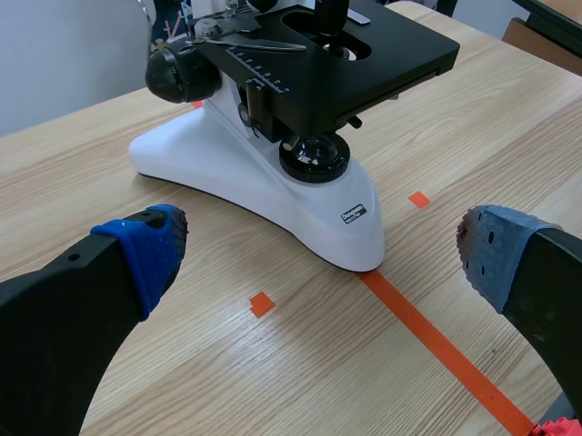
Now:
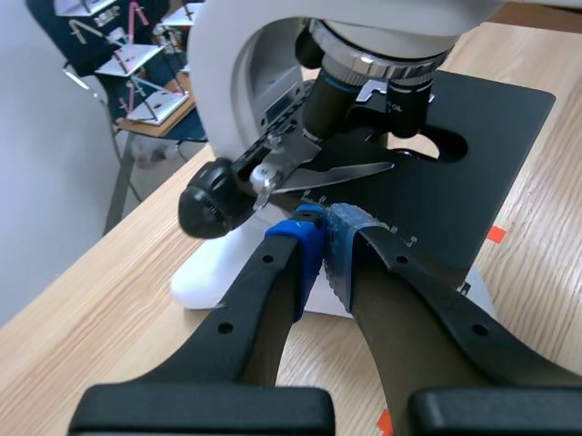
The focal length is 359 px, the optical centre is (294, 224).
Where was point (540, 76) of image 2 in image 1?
[526, 99]
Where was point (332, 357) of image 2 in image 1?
[238, 244]
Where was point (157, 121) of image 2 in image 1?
hidden
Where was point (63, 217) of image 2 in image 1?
hidden
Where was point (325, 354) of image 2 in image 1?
[234, 240]
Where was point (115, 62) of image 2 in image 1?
out of view
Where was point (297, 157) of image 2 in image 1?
[240, 26]
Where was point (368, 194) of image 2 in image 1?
[275, 60]
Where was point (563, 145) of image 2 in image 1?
[514, 156]
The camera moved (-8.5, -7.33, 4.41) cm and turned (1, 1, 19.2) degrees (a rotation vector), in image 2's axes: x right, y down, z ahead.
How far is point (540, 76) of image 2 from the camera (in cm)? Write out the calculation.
In image 1: (526, 99)
Lens distortion: small
With the camera's turn undone = (526, 99) rotated by (-1, -1, -19.2) degrees = (464, 40)
Disparity in x = 464 - 540 = -76 px
Pixels from centre = 464 - 294 = 170 px
Depth = (focal length × move right - pixels from centre × move ahead) / disparity = (359 × (-8.5) - 170 × 4.41) / (-76) = (-3051.5 - 749.7) / (-76) = -3801.2 / (-76) = 50.0 cm
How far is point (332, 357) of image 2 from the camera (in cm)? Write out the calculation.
In image 1: (238, 244)
Lens distortion: small
With the camera's turn undone = (238, 244) rotated by (-1, -1, -19.2) degrees = (242, 269)
Disparity in x = 242 - 332 = -90 px
Pixels from centre = 242 - 294 = -52 px
Depth = (focal length × move right - pixels from centre × move ahead) / disparity = (359 × (-8.5) - (-52) × 4.41) / (-90) = (-3051.5 - (-229.32)) / (-90) = -2822.18 / (-90) = 31.4 cm
